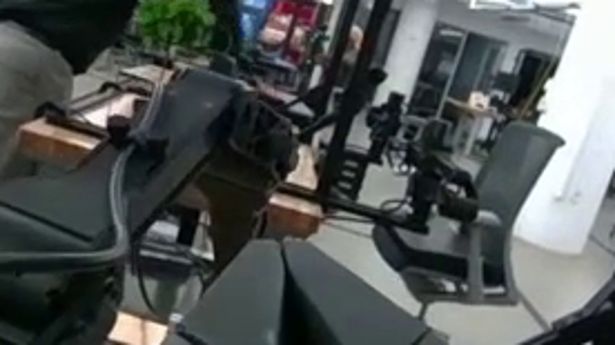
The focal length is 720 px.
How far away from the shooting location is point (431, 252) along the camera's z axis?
102.37 inches

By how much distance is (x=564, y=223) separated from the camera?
17.685 ft

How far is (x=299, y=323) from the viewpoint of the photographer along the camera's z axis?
0.290 ft

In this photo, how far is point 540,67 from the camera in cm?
538.1

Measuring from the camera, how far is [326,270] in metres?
0.092

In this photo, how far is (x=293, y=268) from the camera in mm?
94

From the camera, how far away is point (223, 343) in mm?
72

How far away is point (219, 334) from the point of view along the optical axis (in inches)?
2.89
